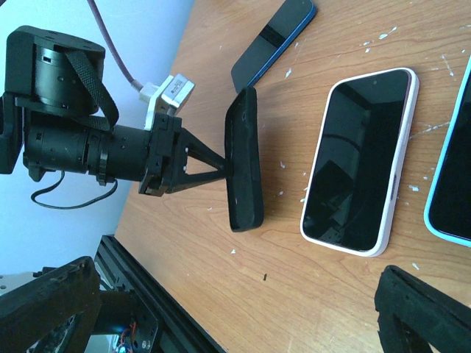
Relative to the gripper in the camera image, which side does the white-rimmed phone leave unoccupied, right or left?
Options: left | right
Answer:
left
If I draw an arrow from the white-rimmed phone to the gripper, does it point right or left?
Options: right | left
Answer:
left
